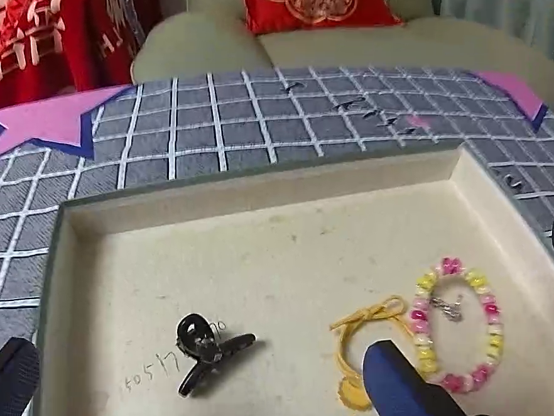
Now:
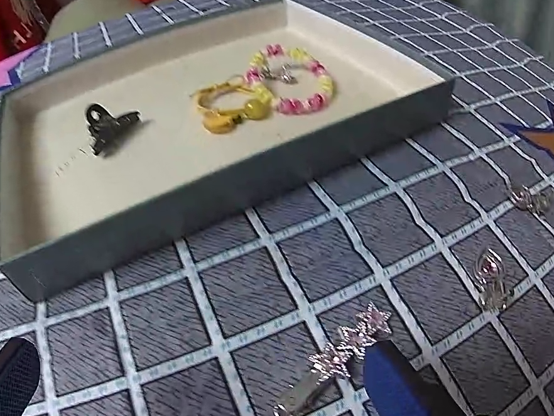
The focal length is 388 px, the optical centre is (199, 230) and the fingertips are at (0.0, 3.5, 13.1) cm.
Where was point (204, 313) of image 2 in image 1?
out of view
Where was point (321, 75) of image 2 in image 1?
[493, 325]
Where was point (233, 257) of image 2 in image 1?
out of view
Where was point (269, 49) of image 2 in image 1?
[446, 264]
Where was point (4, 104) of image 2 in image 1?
[63, 214]
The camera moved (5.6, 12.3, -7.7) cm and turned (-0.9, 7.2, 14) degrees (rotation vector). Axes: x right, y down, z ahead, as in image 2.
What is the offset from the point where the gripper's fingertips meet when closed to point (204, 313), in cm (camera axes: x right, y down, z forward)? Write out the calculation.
Same point in image 1: out of view, so can't triangulate
Depth by eye ≈ 16.6 cm
Right of the camera = (x - centre x) * depth / focal length = (204 - 199) * 16.6 / 388 = 0.2 cm
Down from the camera = (y - centre y) * depth / focal length = (313 - 230) * 16.6 / 388 = 3.6 cm
Offset = (right, down, depth) - fingertips = (0.2, 3.6, 16.6) - (0.0, 3.5, 13.1) = (0.2, 0.1, 3.5) cm
Is that point where the fingertips would close? no
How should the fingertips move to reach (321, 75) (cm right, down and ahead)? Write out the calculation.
Same point in image 1: (493, 325)
Lens distortion: too large to triangulate
Depth by eye ≈ 25.8 cm
Right of the camera ≈ 9.0 cm
Down from the camera ≈ -11.3 cm
Offset = (right, down, depth) - fingertips = (9.0, -11.3, 25.8) - (0.0, 3.5, 13.1) = (9.0, -14.8, 12.7) cm
Is that point where the fingertips would close? no
